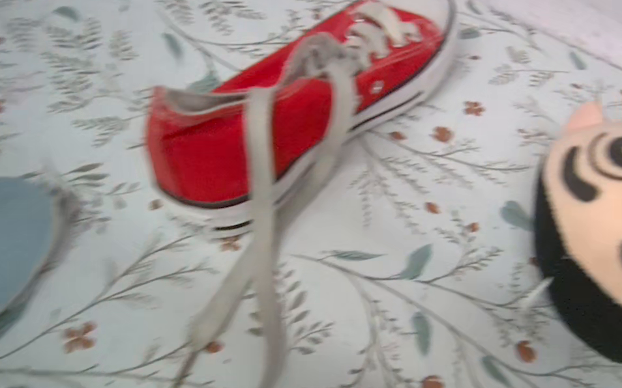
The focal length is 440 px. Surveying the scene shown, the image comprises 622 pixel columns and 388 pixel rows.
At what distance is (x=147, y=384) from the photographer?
0.208 meters

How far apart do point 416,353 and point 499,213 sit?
10.6 centimetres

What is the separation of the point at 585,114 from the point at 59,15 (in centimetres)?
37.1

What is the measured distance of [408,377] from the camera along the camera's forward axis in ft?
0.651

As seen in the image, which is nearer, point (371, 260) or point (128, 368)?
point (128, 368)

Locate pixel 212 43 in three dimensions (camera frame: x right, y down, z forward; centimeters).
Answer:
(-6.6, -10.2, 37.0)

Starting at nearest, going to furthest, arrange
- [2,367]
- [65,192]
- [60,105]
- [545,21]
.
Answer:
1. [2,367]
2. [65,192]
3. [60,105]
4. [545,21]

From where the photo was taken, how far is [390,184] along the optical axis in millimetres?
276

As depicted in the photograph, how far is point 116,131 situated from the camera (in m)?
0.311

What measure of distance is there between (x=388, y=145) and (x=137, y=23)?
0.212 meters

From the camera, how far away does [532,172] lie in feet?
0.915

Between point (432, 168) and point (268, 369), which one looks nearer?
point (268, 369)

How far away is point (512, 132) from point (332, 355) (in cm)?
20.4

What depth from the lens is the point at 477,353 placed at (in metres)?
0.202

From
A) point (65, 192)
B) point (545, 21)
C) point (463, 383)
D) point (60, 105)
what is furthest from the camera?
point (545, 21)

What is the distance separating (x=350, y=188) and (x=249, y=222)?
0.214 ft

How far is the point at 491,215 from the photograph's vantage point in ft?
0.845

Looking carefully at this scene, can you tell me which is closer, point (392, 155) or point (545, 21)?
point (392, 155)

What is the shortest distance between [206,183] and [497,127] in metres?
0.207

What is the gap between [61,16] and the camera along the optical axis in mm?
388

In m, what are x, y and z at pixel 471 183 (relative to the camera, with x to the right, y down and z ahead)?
(0.107, -0.007, 0.275)

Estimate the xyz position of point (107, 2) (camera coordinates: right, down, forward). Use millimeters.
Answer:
(-146, -133, 402)

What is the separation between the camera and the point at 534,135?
30.3 cm
